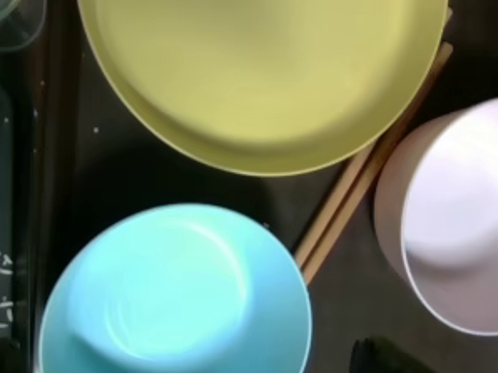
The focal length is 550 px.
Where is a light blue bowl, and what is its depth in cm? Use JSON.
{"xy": [172, 347], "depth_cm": 27.8}
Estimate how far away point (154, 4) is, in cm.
25.5
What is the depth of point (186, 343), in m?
0.279
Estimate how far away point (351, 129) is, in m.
0.277
